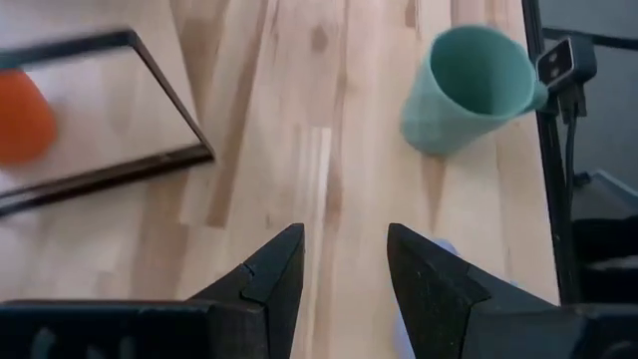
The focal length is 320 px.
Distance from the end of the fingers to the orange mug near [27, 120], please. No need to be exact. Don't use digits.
Ten inches
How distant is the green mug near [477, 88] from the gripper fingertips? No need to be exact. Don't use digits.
Eleven inches
